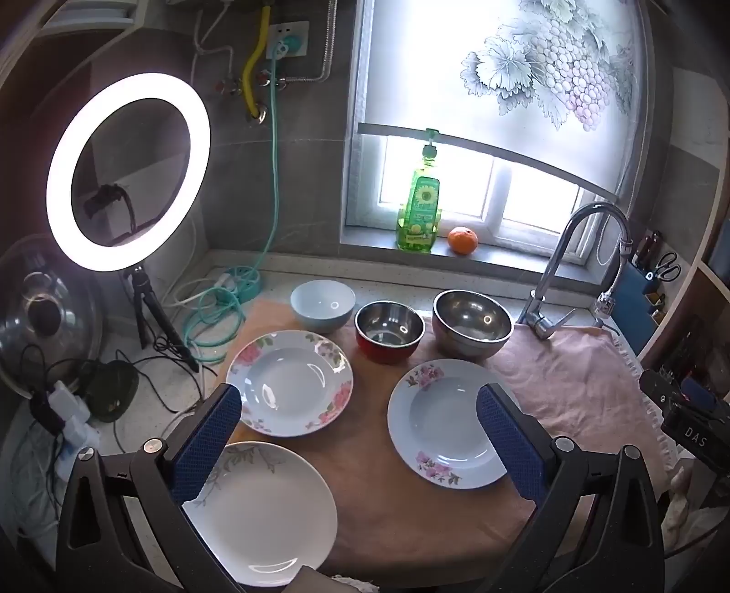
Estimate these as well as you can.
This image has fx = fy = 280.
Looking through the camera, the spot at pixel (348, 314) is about 452 millimetres away.
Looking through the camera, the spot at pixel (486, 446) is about 317 millimetres away.
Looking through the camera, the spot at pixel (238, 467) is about 277 millimetres away.
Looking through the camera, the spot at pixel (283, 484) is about 273 millimetres away.
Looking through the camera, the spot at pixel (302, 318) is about 439 millimetres away.
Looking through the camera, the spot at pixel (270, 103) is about 446 millimetres away.
